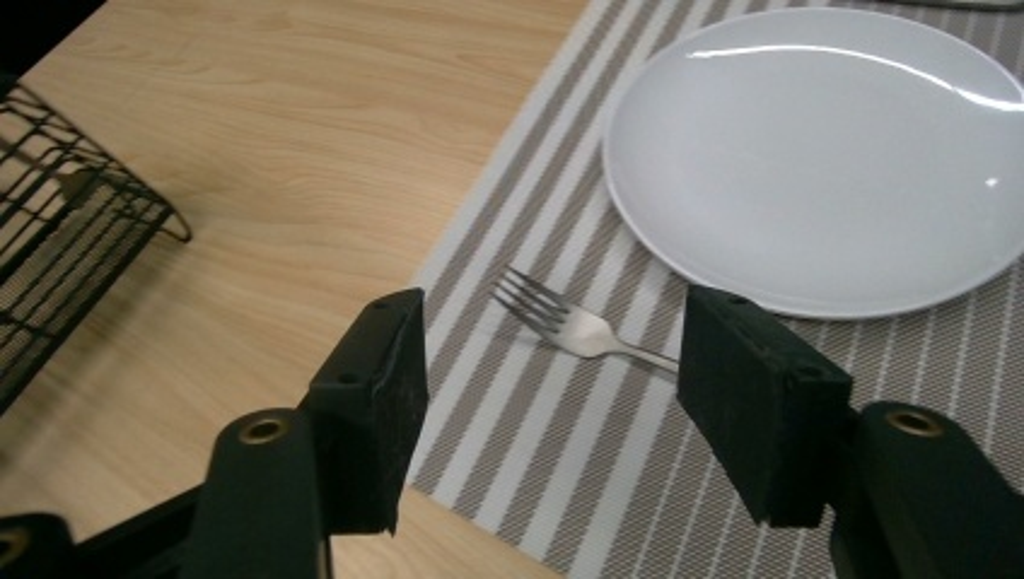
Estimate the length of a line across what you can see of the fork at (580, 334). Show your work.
Real size ≈ 2.2 cm
Opposite edges: (570, 353), (592, 315)
Size in pixels = √((592 − 570)² + (353 − 315)²) = 44 px
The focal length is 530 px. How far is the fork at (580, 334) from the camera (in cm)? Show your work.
Distance = focal length × real size / size in pixels = 530 × 2.2 / 44 = 26.5 cm
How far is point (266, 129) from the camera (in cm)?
38.3
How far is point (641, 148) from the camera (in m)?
0.29
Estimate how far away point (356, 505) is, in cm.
7.4
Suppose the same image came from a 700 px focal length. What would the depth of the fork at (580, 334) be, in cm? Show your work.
Distance = focal length × real size / size in pixels = 700 × 2.2 / 44 = 35.0 cm
